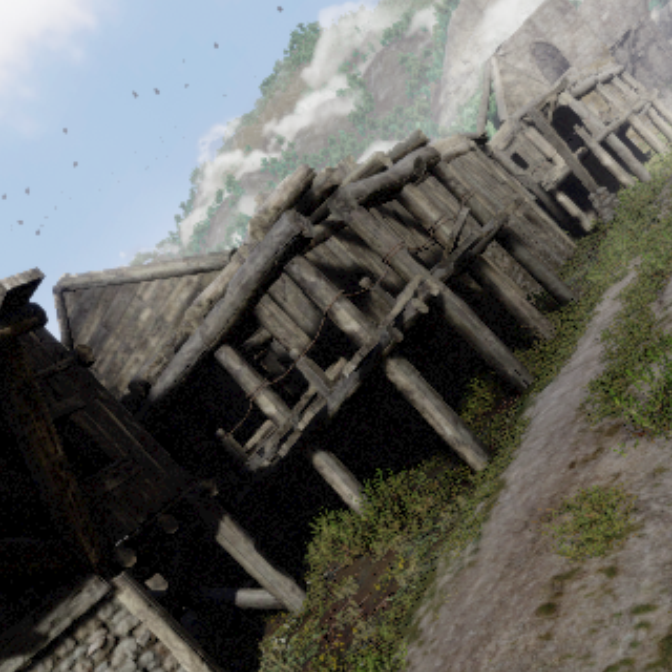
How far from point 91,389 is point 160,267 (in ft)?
16.6

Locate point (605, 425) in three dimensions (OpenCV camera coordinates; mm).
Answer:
(3038, 1037, 7482)

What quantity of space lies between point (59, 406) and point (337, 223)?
8358 mm

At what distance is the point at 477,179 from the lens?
2340cm

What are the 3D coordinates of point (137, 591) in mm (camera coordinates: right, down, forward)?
(-2650, 3422, 8560)

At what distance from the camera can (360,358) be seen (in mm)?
9698

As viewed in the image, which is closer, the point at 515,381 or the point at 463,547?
the point at 463,547

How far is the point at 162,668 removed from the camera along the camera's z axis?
8.13 meters

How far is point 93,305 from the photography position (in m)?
16.4

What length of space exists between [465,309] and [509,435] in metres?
3.11

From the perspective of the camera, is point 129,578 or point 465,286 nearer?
point 129,578

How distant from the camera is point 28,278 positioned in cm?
710

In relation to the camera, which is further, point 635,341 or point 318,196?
point 318,196

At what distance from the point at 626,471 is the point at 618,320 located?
202 inches

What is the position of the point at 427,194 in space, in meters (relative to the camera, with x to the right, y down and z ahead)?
(2.70, -4.01, 20.67)

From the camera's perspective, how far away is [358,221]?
1250 cm

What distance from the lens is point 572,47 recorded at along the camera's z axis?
4776cm

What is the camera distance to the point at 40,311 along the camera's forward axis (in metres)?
7.65

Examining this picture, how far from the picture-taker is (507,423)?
433 inches

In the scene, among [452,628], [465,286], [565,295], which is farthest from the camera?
[465,286]

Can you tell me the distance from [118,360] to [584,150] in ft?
68.9

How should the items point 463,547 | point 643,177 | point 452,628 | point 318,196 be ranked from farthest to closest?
point 643,177 > point 318,196 > point 463,547 > point 452,628

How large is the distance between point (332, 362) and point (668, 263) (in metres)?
6.29
